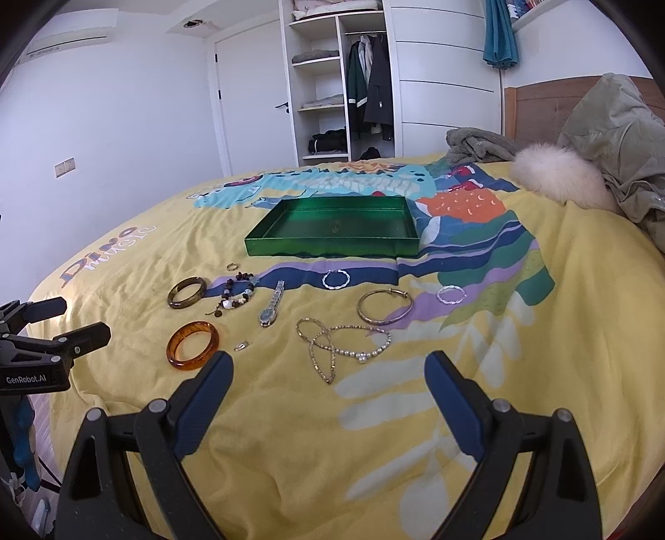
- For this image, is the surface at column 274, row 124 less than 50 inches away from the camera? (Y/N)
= N.
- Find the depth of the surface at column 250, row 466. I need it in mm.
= 165
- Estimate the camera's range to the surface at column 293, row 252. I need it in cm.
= 43.5
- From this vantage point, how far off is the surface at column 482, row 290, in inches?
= 11.1
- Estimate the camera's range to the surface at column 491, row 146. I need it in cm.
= 66.4
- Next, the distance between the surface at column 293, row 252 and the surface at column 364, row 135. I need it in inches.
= 65.9
